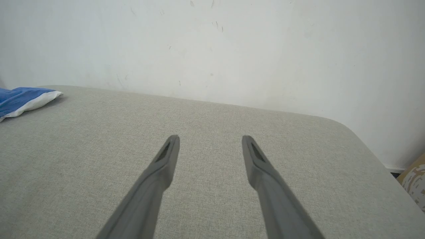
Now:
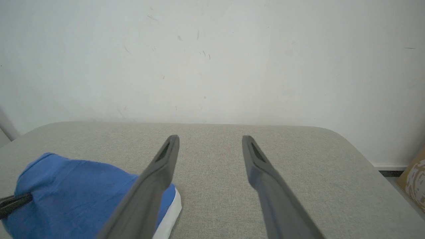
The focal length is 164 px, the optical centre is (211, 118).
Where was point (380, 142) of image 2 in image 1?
[383, 142]
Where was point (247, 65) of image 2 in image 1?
[262, 44]
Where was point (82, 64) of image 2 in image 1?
[83, 24]
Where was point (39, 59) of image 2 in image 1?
[37, 14]
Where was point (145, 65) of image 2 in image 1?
[151, 31]
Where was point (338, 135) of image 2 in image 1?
[347, 128]
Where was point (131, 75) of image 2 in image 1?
[135, 42]
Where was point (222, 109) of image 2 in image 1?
[228, 89]
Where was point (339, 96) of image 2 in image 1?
[352, 89]
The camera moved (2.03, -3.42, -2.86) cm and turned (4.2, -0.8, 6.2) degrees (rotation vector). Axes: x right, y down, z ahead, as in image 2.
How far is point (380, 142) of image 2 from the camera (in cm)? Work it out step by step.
Match in image 1: (383, 142)
Lens distortion: too large to triangulate
Depth ≈ 68.2 cm
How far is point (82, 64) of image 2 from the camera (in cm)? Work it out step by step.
Match in image 1: (83, 24)
Lens distortion: too large to triangulate
Depth ≈ 63.4 cm
